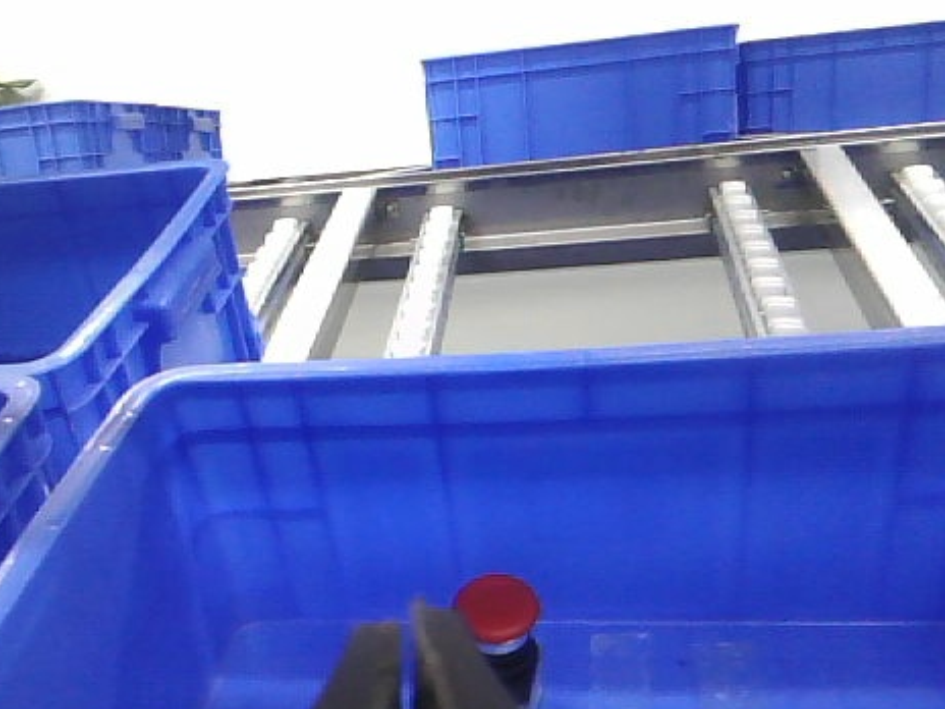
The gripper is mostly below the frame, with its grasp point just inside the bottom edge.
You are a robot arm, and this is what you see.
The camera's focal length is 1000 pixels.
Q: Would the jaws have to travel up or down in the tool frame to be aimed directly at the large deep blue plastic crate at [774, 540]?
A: To aim directly at the large deep blue plastic crate at [774, 540], the end effector must shift, in its own frame, down.
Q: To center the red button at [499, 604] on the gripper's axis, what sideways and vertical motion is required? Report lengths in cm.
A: The alignment correction needed for the red button at [499, 604] in the end effector's frame is 4.5cm right and 16.2cm down.
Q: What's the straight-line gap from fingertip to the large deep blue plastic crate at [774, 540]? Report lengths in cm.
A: From the fingertips, the distance to the large deep blue plastic crate at [774, 540] comes to 40.6cm.
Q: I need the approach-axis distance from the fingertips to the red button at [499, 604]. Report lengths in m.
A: The approach depth from the fingertips to the red button at [499, 604] is about 0.288m.
